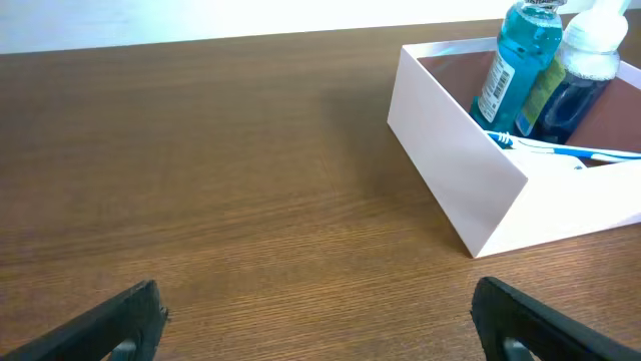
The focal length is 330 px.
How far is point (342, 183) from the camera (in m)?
0.320
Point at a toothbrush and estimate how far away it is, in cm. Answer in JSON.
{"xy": [519, 143], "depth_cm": 30.9}
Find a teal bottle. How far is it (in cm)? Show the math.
Location: (531, 35)
Endpoints: (495, 53), (541, 71)
Size in the image = √((541 − 495)² + (71 − 53)²) = 49 px
Physical size ≈ 4.1 cm
Depth = focal length × physical size / size in the image = 330 × 4.1 / 49 = 27.6 cm
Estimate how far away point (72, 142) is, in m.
0.355
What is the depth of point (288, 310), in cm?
23.2
